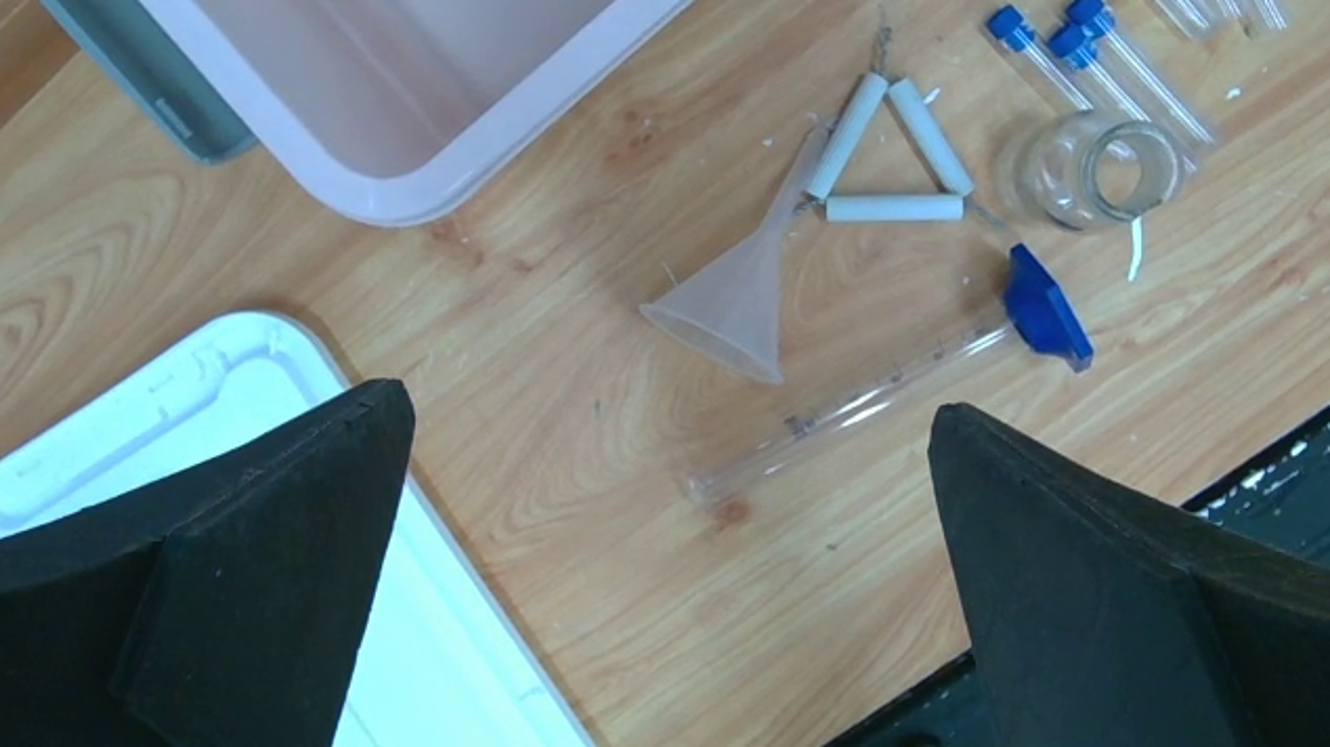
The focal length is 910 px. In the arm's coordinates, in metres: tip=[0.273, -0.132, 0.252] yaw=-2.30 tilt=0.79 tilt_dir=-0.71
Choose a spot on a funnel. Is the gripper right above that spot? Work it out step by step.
Funnel: pixel (718, 307)
Where the gripper would land: (686, 300)
Offset right in the picture ≈ 0.012 m
Offset up in the picture ≈ -0.003 m
Picture right, in the arm's axes = (cos(yaw), sin(yaw)) = (cos(-2.30), sin(-2.30)) = (-0.666, -0.746)
Picture up, in the arm's axes = (-sin(yaw), cos(yaw)) = (0.746, -0.666)
Move = offset right · picture right + offset up · picture up = 0.012 · (-0.666, -0.746) + (-0.003) · (0.746, -0.666) = (-0.010, -0.007) m
Goal = tip + move = (0.273, -0.132) + (-0.010, -0.007) = (0.263, -0.139) m
Distance to move = √((-0.010)² + (-0.007)²) = 0.012 m
Lined up (within 0.02 m)? 0.012 < 0.02, so yes
